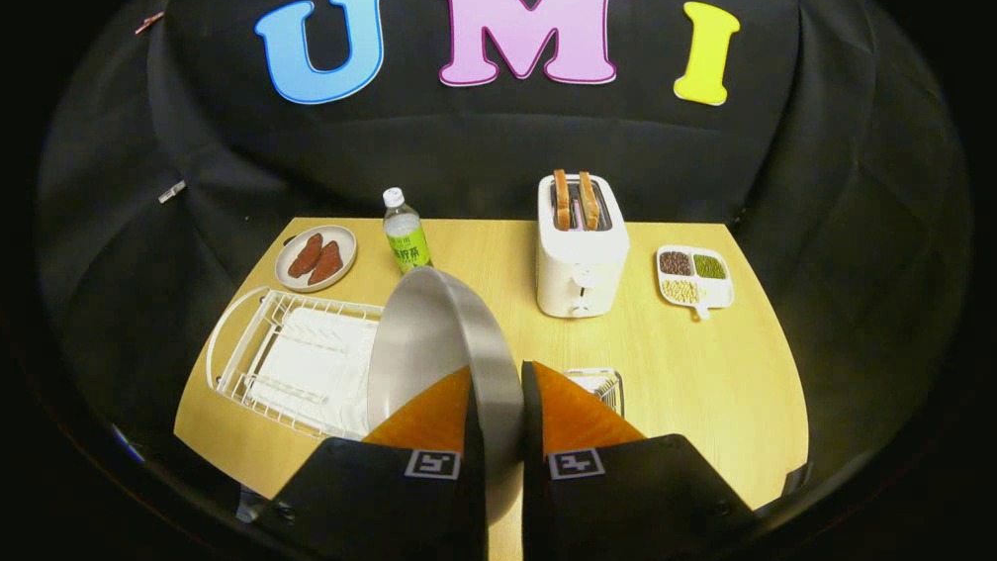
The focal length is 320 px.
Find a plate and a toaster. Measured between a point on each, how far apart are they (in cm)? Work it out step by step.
Plate: at (436, 342), depth ≈ 22.0 cm
Toaster: at (582, 258), depth ≈ 39.1 cm
Offset in the image plane ≈ 15.4 cm
Depth offset = 39.1 − 22.0 = 17.1 cm
Total distance = √(offset in the image plane² + depth offset²) = √(15.4² + 17.1²) = 23.0 cm
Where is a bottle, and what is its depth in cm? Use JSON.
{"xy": [405, 233], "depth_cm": 45.3}
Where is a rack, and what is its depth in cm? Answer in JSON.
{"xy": [293, 357], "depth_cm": 40.4}
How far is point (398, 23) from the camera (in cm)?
44.8
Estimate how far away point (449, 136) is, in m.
0.635
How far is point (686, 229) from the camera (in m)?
0.638
